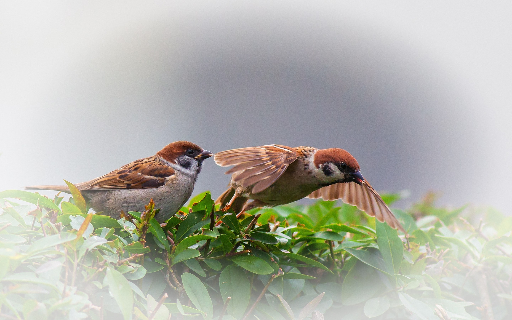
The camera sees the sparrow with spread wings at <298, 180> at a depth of 33 cm.
